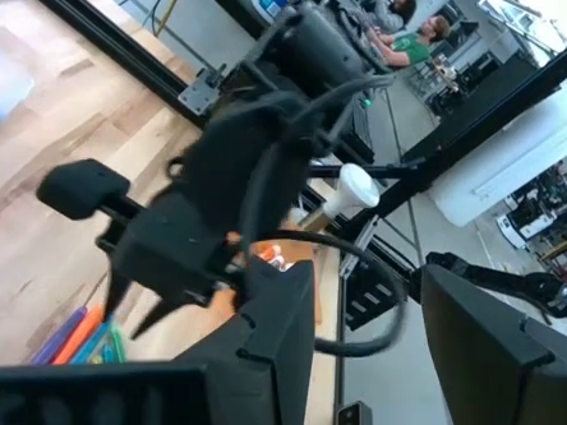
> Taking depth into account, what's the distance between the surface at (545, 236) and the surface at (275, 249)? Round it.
approx. 186 in
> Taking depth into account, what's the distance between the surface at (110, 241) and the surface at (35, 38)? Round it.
approx. 18 in
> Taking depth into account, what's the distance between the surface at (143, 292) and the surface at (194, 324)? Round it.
approx. 3 in
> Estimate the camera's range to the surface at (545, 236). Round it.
approx. 170 in
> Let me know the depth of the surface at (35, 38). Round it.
approx. 23 in
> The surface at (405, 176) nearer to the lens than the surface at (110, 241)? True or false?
false
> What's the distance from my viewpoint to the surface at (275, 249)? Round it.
approx. 25 in
